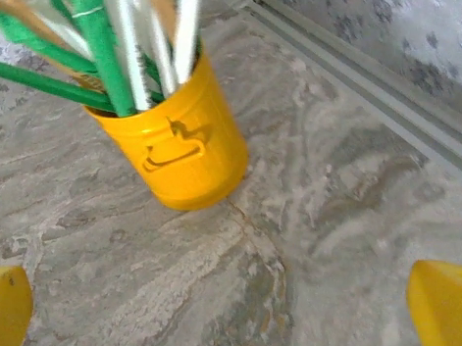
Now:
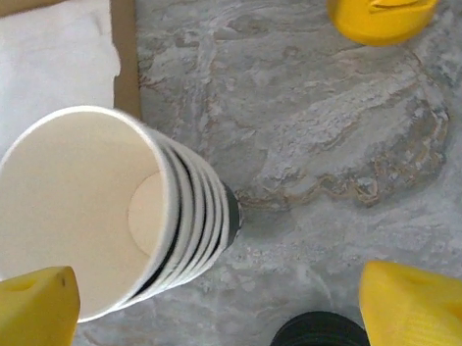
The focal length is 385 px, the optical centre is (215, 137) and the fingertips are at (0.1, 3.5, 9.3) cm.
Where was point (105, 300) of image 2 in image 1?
out of view
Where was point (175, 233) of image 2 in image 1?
out of view
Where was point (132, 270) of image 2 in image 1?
out of view
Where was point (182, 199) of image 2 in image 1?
out of view
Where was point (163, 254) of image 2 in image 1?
out of view
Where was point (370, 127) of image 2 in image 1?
[203, 302]
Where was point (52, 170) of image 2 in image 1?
out of view
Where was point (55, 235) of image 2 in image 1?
out of view
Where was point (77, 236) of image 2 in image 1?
out of view
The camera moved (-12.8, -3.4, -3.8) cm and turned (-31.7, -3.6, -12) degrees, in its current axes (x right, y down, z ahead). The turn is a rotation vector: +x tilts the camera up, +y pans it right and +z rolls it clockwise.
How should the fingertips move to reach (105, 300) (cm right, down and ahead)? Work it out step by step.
Match in image 1: out of view, so can't triangulate
Estimated depth ≈ 16.4 cm
Right of the camera = (x - centre x) · depth / focal length = (105 - 215) · 16.4 / 385 = -4.7 cm
Down from the camera = (y - centre y) · depth / focal length = (300 - 137) · 16.4 / 385 = 6.9 cm
Offset = (right, down, depth) - fingertips = (-4.7, 6.9, 16.4) - (0.1, 3.5, 9.3) = (-4.8, 3.4, 7.1) cm
Would the fingertips close on that exact spot? no
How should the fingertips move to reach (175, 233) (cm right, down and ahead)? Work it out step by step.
Match in image 1: out of view, so can't triangulate
Estimated depth ≈ 15.8 cm
Right of the camera = (x - centre x) · depth / focal length = (175 - 215) · 15.8 / 385 = -1.6 cm
Down from the camera = (y - centre y) · depth / focal length = (233 - 137) · 15.8 / 385 = 3.9 cm
Offset = (right, down, depth) - fingertips = (-1.6, 3.9, 15.8) - (0.1, 3.5, 9.3) = (-1.7, 0.4, 6.5) cm
Would the fingertips close on that exact spot? no
